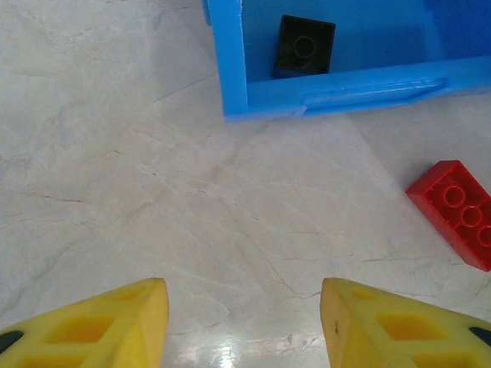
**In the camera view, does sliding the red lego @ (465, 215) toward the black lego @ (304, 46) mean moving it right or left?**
left

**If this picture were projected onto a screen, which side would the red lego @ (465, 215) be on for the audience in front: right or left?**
right

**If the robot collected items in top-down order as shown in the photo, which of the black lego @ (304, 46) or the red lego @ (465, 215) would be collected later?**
the red lego

